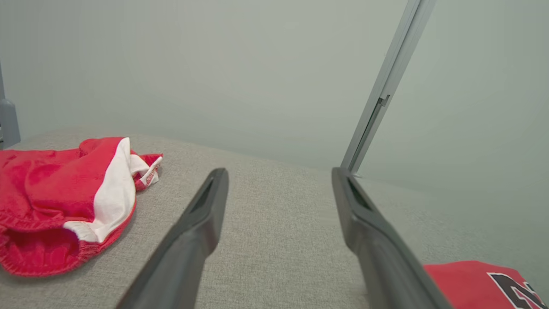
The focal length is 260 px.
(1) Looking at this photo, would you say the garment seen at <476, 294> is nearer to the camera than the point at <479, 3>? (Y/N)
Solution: Y
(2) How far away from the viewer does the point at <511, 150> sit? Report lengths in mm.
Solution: about 806 millimetres
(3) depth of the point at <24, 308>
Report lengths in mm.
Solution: about 182 millimetres
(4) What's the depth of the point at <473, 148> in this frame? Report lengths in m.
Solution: about 0.804 metres
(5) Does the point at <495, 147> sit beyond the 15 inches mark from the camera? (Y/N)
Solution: Y
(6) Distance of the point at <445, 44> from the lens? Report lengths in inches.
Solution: about 26.1 inches
